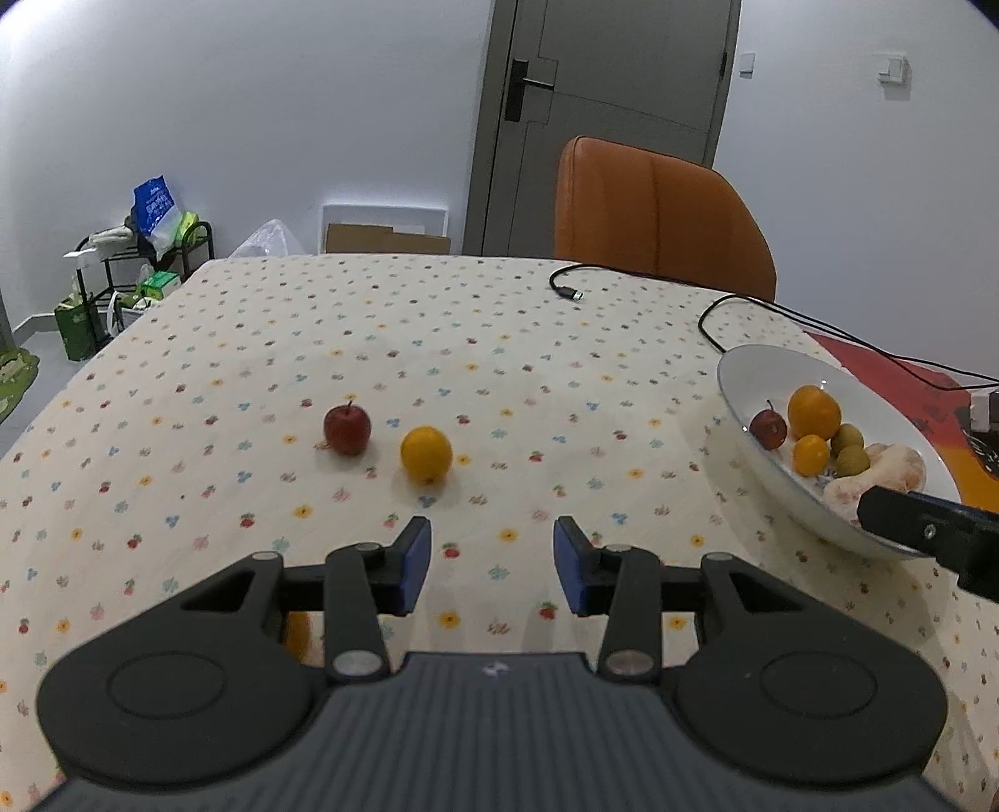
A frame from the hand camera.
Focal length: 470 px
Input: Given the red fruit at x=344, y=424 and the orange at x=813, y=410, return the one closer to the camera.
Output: red fruit
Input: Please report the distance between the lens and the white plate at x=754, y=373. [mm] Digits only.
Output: 291
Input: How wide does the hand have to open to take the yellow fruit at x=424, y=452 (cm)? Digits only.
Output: 2.3
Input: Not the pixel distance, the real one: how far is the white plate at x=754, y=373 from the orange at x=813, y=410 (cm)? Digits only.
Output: 5.2
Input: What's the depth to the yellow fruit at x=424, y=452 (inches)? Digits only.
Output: 8.1
